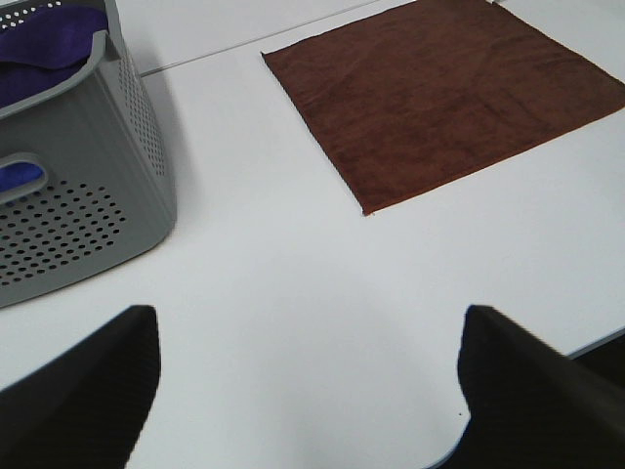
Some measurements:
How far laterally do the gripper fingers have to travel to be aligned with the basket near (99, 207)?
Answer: 172 millimeters to the left
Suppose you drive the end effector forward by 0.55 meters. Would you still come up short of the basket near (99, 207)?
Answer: no
